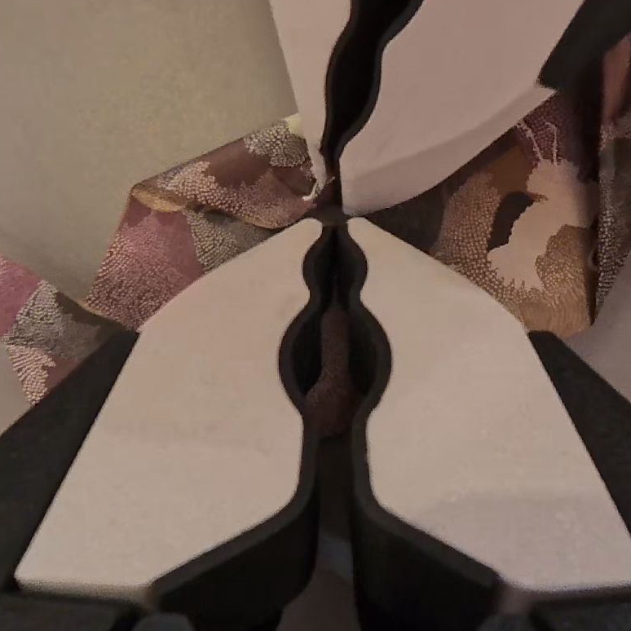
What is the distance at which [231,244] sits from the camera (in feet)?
0.486

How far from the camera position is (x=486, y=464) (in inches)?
2.98

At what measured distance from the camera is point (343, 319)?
0.144m

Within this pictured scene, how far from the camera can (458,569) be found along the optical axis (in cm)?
6.6

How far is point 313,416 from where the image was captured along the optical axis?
0.144 m

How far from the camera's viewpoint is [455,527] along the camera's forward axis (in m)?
0.069
